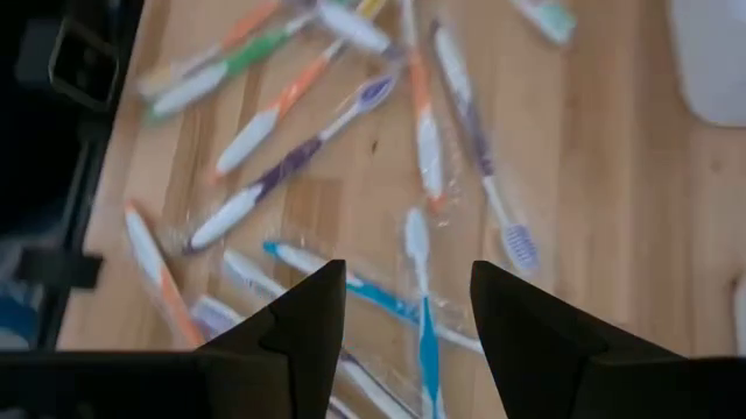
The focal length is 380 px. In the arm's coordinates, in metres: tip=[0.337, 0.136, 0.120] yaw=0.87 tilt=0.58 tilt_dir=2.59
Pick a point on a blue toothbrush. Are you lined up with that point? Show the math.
Blue toothbrush: at (426, 322)
Going straight down, the gripper lands at: (410, 285)
Gap right in the image: about 0.009 m
Gap up in the image: about -0.022 m
Image right, in the arm's axes = (cos(yaw), sin(yaw)) = (cos(0.87), sin(0.87)) = (0.645, 0.764)
Image up, in the arm's axes = (-sin(yaw), cos(yaw)) = (-0.764, 0.645)
Move = gap right * image right + gap up * image up = 0.009 * (0.645, 0.764) + (-0.022) * (-0.764, 0.645) = (0.023, -0.007) m
Target = tip + move = (0.337, 0.136) + (0.023, -0.007) = (0.360, 0.129) m
Length of the move = sqrt(0.023^2 + (-0.007)^2) = 0.024 m
Lined up (within 0.02 m)? 0.024 >= 0.02, so no
